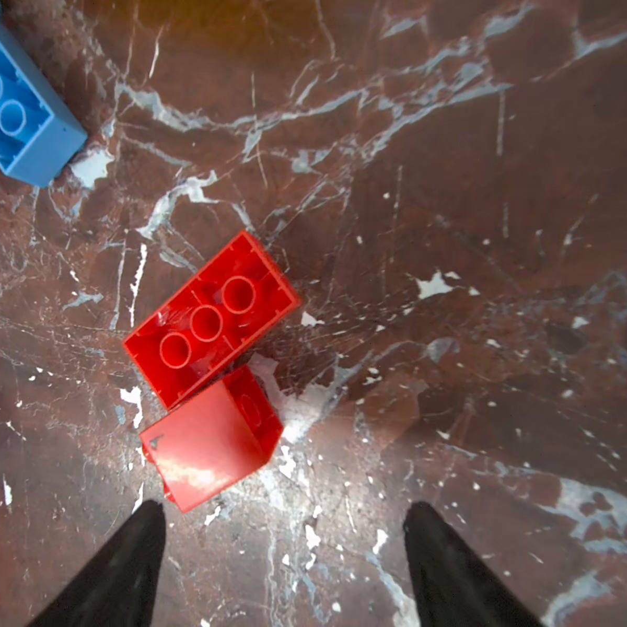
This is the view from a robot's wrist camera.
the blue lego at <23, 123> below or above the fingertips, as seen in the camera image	above
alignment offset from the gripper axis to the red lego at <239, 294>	2 cm left and 4 cm up
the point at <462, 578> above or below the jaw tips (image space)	below
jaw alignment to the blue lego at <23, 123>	11 cm left and 9 cm up
